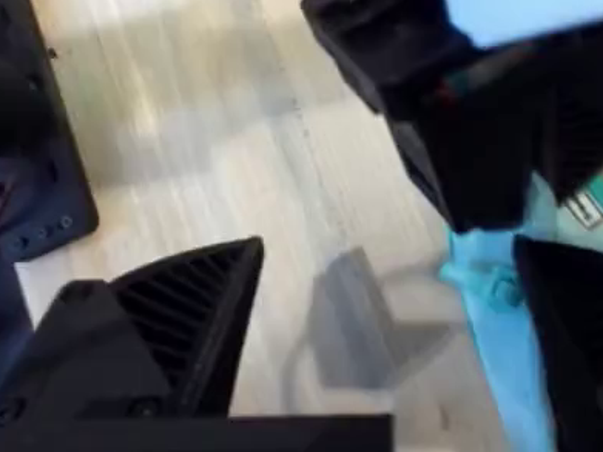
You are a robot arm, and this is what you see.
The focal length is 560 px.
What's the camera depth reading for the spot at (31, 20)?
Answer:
40.0 centimetres
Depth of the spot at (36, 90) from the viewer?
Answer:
38.5 centimetres
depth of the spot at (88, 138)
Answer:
39.1 centimetres
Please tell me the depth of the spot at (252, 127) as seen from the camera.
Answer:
34.9 centimetres
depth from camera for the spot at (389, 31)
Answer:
13.1 centimetres
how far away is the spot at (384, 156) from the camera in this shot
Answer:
32.0 centimetres
